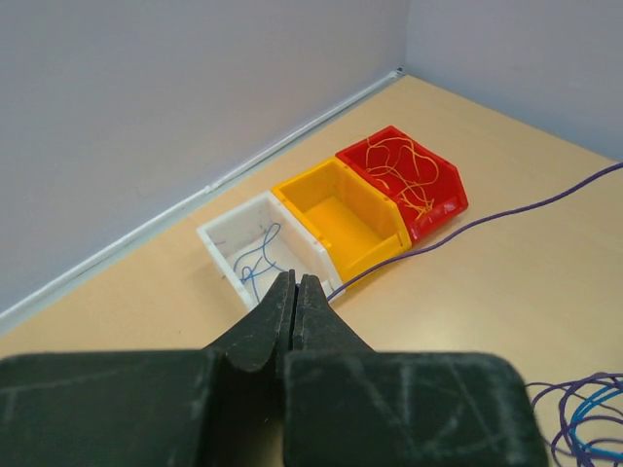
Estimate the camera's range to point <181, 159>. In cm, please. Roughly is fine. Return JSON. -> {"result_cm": 62}
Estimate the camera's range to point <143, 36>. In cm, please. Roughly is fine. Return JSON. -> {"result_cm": 47}
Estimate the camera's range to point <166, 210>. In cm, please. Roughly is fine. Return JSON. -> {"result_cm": 65}
